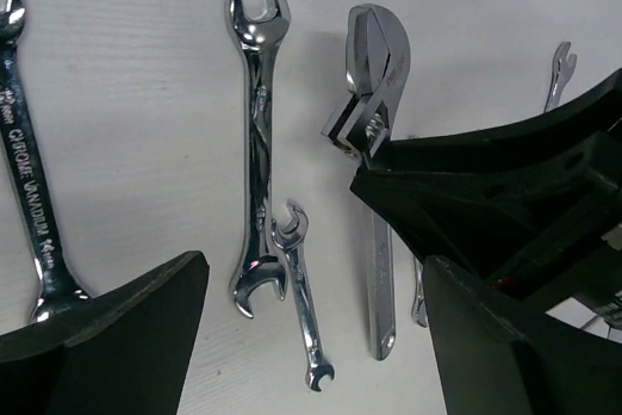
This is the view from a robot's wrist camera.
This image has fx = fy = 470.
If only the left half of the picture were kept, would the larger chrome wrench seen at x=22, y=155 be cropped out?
No.
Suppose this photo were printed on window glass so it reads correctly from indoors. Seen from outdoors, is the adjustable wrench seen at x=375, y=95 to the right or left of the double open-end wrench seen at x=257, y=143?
Left.
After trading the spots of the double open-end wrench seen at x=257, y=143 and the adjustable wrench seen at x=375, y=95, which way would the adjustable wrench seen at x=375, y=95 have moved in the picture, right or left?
Left.
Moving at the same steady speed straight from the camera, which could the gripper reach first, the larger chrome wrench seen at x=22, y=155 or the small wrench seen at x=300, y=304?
The larger chrome wrench.
